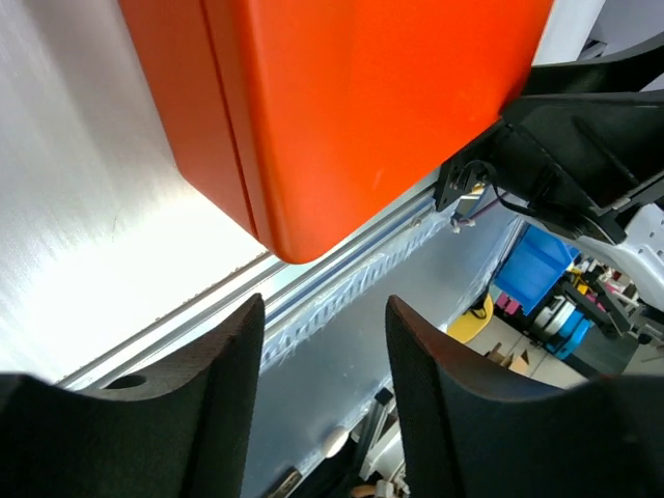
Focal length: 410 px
Operator: If I'm looking through this camera, how far away is pixel (563,196)? Answer in a sentence.
Robot: From the viewpoint of this photo, pixel (563,196) is 372 millimetres away.
Operator: If I'm looking through this camera, how far away is pixel (182,410)? Answer in a sentence.
Robot: From the viewpoint of this photo, pixel (182,410) is 61 millimetres away.
Operator: If I'm looking through this camera, how far away is pixel (576,134)? Answer in a sentence.
Robot: From the viewpoint of this photo, pixel (576,134) is 218 millimetres away.
Operator: If I'm looking through this camera, how far away is pixel (113,449)? Answer in a sentence.
Robot: From the viewpoint of this photo, pixel (113,449) is 48 millimetres away.
Operator: If I'm looking through this camera, how far away is pixel (413,468)? Answer in a sentence.
Robot: From the viewpoint of this photo, pixel (413,468) is 99 millimetres away.
